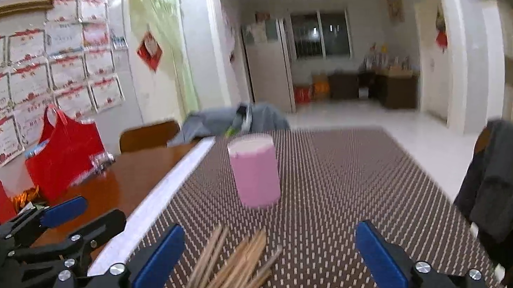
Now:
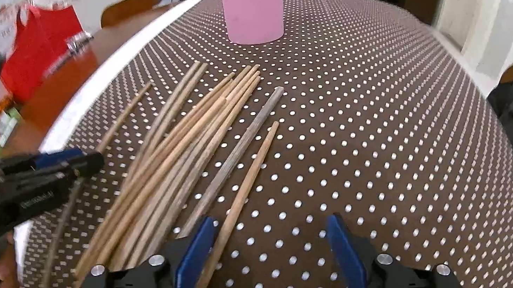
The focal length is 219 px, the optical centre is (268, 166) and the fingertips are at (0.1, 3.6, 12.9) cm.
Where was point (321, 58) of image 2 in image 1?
[313, 216]
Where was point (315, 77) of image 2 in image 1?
[309, 234]
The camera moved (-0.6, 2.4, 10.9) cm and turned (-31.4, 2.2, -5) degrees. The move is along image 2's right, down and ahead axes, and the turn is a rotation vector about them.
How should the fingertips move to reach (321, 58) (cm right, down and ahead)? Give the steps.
Match in image 1: (313, 216)
Lens distortion: too large to triangulate
Depth by eye ≈ 23.9 cm
Right of the camera ≈ 6.6 cm
Down from the camera ≈ -13.3 cm
Offset = (right, down, depth) − fingertips = (6.6, -13.3, 23.9) − (0.1, 3.6, 12.9) = (6.5, -16.9, 11.0) cm
Would closing now pinch that exact spot? no
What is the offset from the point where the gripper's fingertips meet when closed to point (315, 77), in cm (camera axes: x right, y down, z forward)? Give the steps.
Match in image 1: (309, 234)
Lens distortion: too large to triangulate
Depth by eye ≈ 21.4 cm
Right of the camera ≈ 5.0 cm
Down from the camera ≈ -9.4 cm
Offset = (right, down, depth) − fingertips = (5.0, -9.4, 21.4) − (0.1, 3.6, 12.9) = (4.9, -13.0, 8.5) cm
Would closing now pinch that exact spot? no
